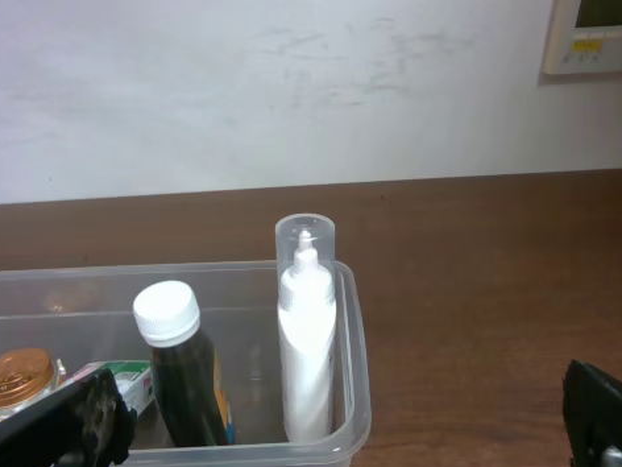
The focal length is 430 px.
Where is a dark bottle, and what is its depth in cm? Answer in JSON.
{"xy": [191, 401], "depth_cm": 21.0}
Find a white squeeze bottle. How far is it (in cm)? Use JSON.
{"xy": [303, 230], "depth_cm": 21.1}
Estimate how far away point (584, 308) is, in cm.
36.8
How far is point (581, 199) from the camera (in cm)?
55.0
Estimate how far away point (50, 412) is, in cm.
7.0
